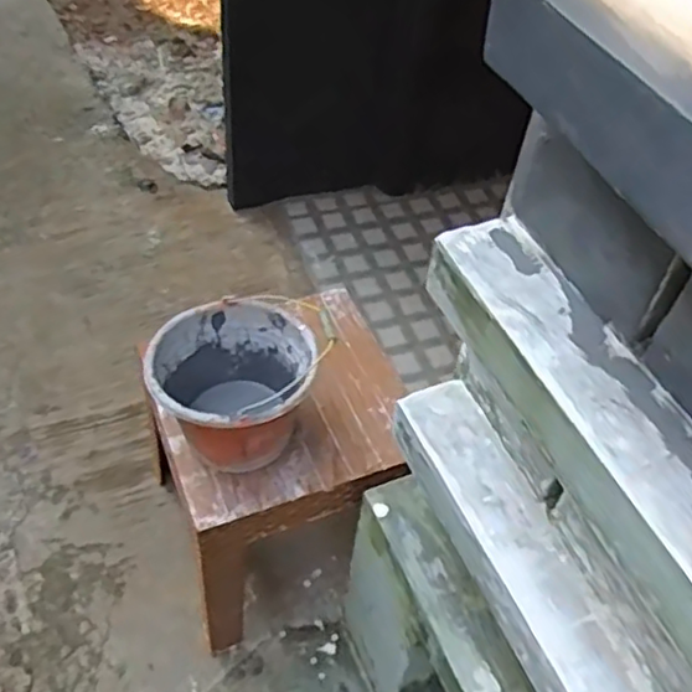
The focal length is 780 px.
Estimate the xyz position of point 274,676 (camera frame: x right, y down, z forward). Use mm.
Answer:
(-142, 653, 1561)

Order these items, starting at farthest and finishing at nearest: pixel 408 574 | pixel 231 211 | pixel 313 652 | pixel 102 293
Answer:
1. pixel 231 211
2. pixel 102 293
3. pixel 313 652
4. pixel 408 574

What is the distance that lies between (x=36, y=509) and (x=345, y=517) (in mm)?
702

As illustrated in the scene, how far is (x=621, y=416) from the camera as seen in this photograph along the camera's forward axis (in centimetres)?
65.7

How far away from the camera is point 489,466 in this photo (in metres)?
0.95

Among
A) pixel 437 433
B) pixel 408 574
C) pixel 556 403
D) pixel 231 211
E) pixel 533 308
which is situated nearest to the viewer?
pixel 556 403

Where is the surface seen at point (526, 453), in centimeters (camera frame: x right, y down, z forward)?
(21.3, 12.6, 93.5)

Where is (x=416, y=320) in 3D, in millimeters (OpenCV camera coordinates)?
(200, -73, 2238)

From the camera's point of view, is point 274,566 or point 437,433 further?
point 274,566

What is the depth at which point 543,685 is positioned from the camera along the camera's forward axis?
834 mm

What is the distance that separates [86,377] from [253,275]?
0.57m

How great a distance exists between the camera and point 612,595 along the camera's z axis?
2.772ft

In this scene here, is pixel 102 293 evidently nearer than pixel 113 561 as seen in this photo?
No

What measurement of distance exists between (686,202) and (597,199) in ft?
0.70

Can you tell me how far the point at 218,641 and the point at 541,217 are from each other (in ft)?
3.73

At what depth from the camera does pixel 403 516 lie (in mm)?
1205

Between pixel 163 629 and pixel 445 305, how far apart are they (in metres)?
1.14

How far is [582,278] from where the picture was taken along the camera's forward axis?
0.74 meters

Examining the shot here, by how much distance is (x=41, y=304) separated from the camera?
2153 millimetres

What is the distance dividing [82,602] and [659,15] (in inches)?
61.34

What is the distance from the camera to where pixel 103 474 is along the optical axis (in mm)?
1841

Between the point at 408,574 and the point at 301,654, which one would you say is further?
the point at 301,654

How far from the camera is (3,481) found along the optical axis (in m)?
1.80
